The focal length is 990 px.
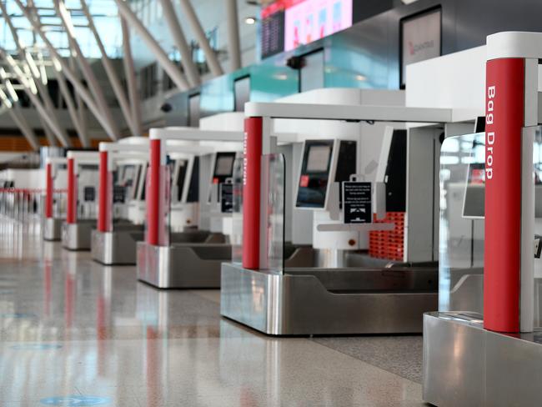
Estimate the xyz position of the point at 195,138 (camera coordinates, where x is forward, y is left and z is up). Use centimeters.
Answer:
(1317, 101, 86)

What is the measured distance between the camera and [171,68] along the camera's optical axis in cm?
2397

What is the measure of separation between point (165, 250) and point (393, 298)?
471cm

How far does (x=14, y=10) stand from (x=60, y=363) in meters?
44.7

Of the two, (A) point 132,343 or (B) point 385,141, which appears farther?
(B) point 385,141

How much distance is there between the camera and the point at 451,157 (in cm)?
572

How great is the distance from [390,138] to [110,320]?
10.9ft

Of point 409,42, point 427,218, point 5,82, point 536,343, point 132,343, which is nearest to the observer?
point 536,343

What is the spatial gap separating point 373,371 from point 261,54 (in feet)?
46.0

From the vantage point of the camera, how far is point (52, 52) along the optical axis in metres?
34.7

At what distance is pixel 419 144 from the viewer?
994cm

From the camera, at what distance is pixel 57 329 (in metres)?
8.64

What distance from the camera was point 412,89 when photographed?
1023 centimetres

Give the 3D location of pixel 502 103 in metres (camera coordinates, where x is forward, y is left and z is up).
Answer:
(5.03, -1.18, 0.51)

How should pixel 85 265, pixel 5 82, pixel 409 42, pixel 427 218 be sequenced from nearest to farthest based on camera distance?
1. pixel 427 218
2. pixel 409 42
3. pixel 85 265
4. pixel 5 82

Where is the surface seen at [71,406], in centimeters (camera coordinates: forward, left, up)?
(545, 110, -112)

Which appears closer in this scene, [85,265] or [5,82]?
[85,265]

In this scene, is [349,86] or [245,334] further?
[349,86]

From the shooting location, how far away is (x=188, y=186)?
58.7 ft

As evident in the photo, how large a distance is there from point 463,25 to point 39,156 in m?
41.0

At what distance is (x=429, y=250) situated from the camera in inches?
396

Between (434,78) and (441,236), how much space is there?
4273mm

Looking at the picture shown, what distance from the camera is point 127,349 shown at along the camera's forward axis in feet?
24.7
